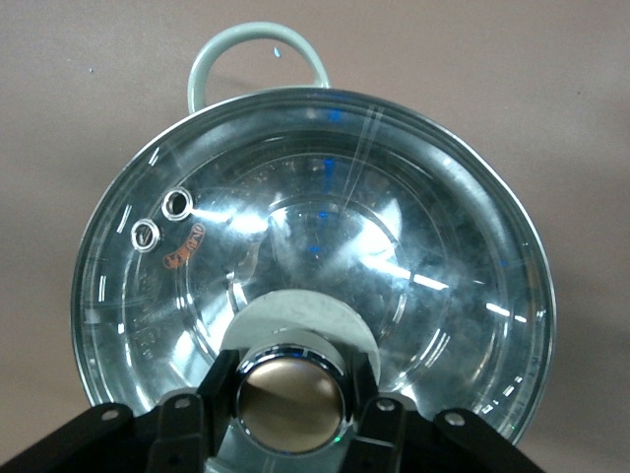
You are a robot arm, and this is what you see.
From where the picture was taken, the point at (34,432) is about 14.3 inches away.
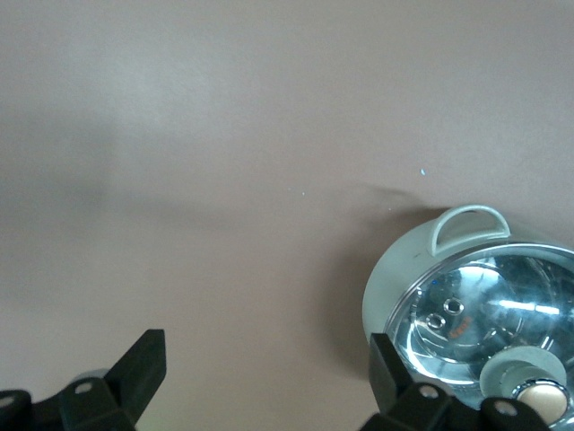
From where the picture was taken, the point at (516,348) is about 11.5 inches away.
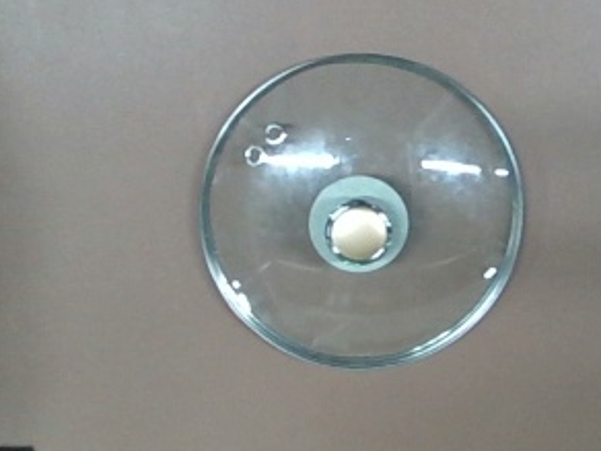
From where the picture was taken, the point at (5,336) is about 25.1 inches away.
